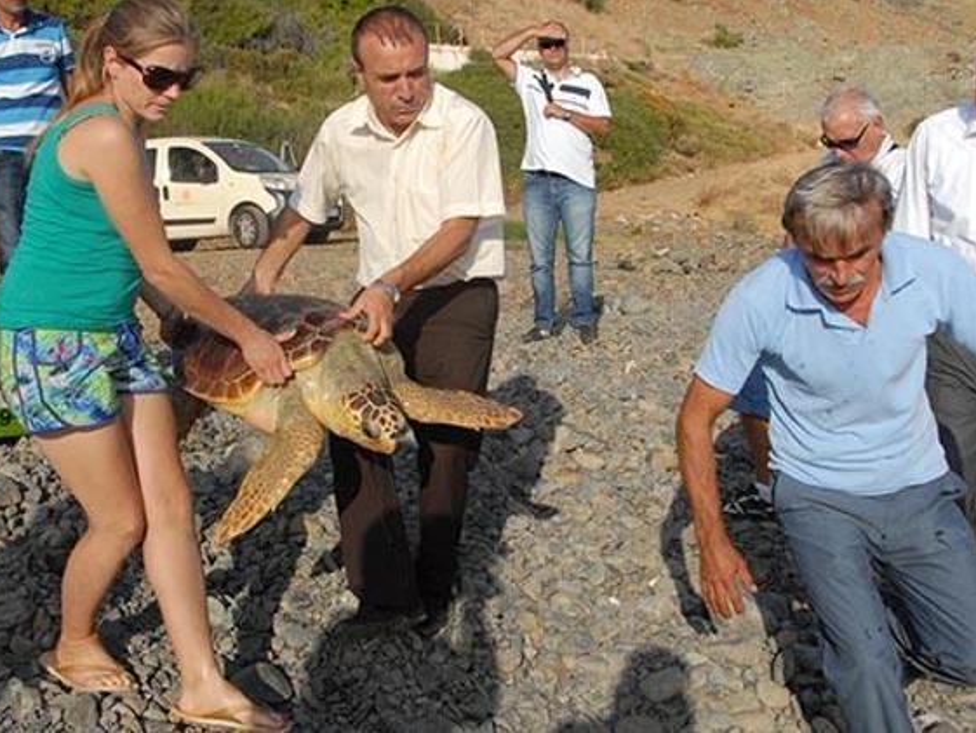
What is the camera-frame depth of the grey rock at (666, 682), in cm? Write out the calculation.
Edges: (642, 692), (687, 676)
Physical span across the line of sight ≈ 16.6 cm
Span in the image = √((687 - 642)² + (692 - 676)²) = 48 px
Focal length ≈ 1340 px
Depth = focal length × physical span / span in the image = 1340 × 16.6 / 48 = 463.4 cm
